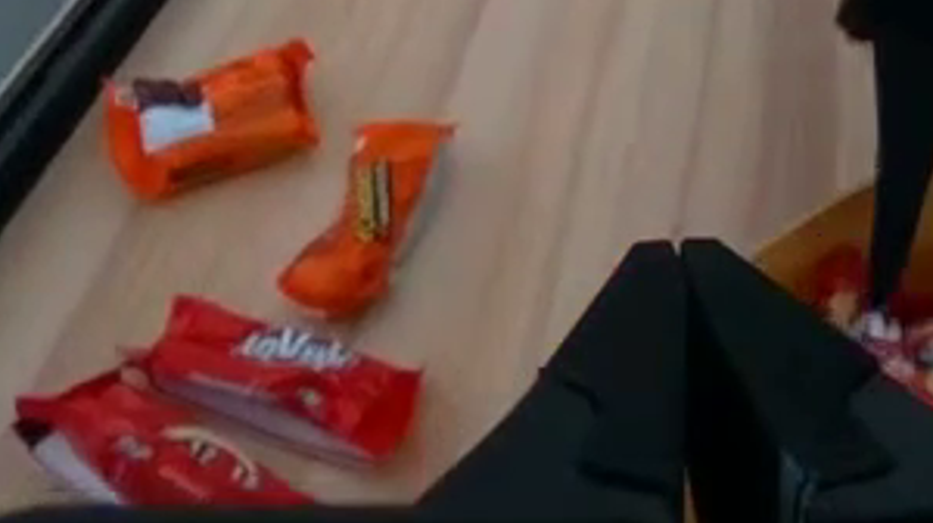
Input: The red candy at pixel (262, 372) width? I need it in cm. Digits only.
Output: 3.0
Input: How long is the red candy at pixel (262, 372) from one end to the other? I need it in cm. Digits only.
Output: 7.8
